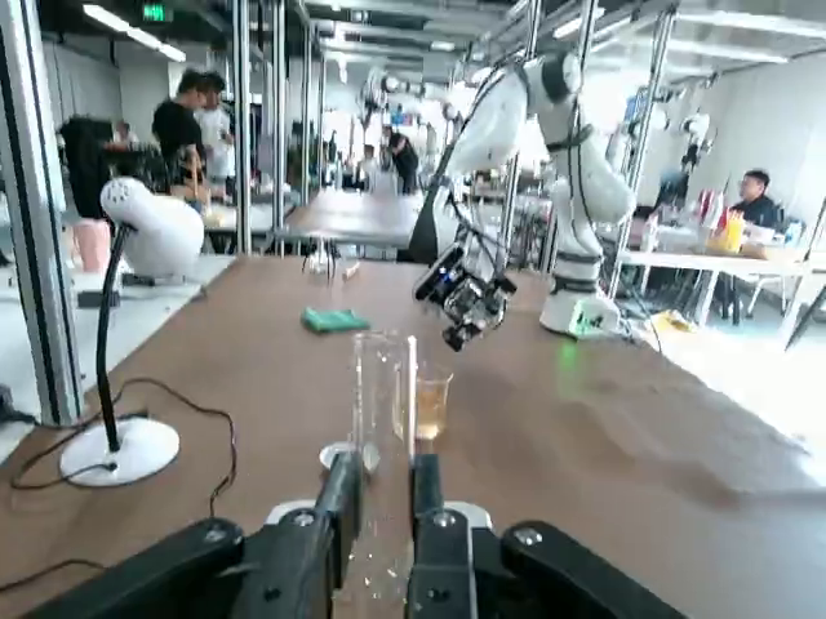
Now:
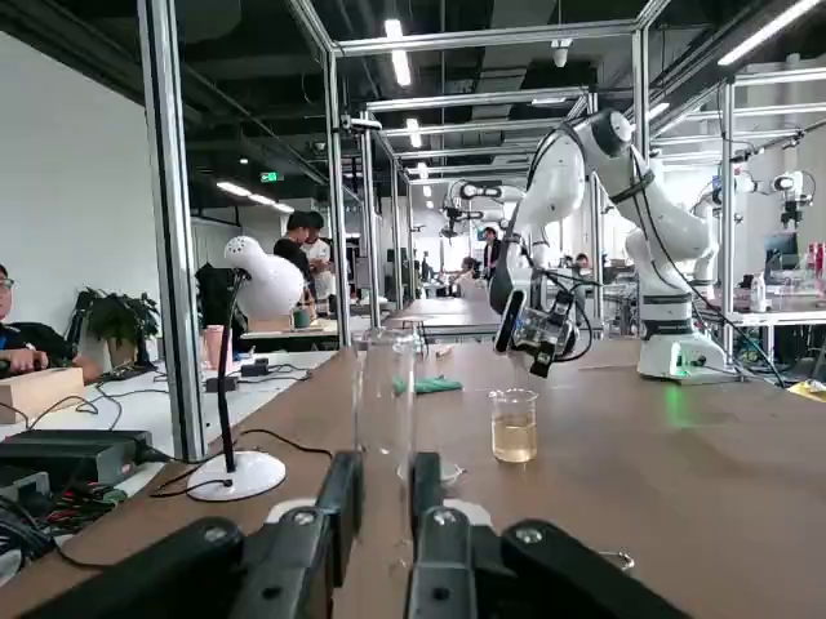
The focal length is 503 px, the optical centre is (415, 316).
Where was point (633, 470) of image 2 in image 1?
[531, 454]
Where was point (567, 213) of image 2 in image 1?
[501, 164]
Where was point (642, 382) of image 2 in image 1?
[542, 334]
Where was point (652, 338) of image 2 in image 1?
[559, 293]
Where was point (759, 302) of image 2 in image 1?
[649, 243]
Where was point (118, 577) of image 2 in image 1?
on the gripper
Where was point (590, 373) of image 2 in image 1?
hidden
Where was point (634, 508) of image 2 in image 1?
[531, 505]
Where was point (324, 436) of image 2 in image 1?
[223, 390]
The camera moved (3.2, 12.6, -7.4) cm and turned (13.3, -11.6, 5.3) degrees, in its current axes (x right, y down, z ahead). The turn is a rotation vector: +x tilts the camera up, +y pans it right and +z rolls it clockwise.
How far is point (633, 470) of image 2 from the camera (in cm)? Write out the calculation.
In image 1: (531, 454)
Lens distortion: small
Corrected for the turn = (531, 454) rotated by (-13.3, 11.6, -5.3) degrees = (685, 589)
Disparity in y = 589 − 470 = 119 px
Pixels from centre = 589 − 316 = 273 px
Depth = (focal length × move down − pixels from centre × move ahead) ÷ disparity = (503 × 12.6 − 273 × (-7.4)) ÷ 119 = (6337.8 − (-2020.2)) ÷ 119 = 8358 ÷ 119 = 70.2 cm
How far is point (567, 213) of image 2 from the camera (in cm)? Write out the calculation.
In image 1: (501, 164)
Lens distortion: small
Corrected for the turn = (501, 164) rotated by (-13.3, 11.6, -5.3) degrees = (595, 269)
Disparity in y = 269 − 213 = 56 px
Pixels from centre = 269 − 316 = -47 px
Depth = (focal length × move down − pixels from centre × move ahead) ÷ disparity = (503 × 12.6 − (-47) × (-7.4)) ÷ 56 = (6337.8 − 347.8) ÷ 56 = 5990 ÷ 56 = 107.0 cm
